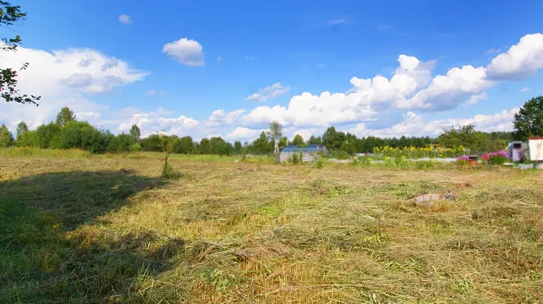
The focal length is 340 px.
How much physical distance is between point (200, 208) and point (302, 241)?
306 cm

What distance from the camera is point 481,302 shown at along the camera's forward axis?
3.15 m

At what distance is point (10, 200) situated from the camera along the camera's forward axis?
6466mm

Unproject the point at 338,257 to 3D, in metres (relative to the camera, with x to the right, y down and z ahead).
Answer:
(0.83, 1.33, 4.23)

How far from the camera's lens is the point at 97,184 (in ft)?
33.8

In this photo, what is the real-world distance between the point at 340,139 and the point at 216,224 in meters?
45.5

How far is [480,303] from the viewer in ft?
10.2

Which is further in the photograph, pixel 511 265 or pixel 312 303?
pixel 511 265

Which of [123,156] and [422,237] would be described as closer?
[422,237]

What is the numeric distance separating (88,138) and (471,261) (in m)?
37.0

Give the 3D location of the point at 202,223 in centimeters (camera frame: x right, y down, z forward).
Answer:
(-125, 129, 599)

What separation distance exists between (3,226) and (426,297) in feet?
19.4

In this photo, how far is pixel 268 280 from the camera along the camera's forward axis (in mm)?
3573

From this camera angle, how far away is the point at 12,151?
90.3 ft

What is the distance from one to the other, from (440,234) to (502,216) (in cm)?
166

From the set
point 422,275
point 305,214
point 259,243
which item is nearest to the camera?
point 422,275

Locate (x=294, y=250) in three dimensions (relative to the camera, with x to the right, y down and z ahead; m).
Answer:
(0.30, 1.29, 4.40)

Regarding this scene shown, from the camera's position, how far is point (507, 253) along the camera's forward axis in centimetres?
431

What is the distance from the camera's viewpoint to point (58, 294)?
10.1 ft

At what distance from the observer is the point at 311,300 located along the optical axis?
3.13 metres

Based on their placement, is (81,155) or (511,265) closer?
(511,265)

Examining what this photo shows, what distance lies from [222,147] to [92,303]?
34899mm

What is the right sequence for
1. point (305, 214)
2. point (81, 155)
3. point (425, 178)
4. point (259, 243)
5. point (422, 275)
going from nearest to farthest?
point (422, 275)
point (259, 243)
point (305, 214)
point (425, 178)
point (81, 155)
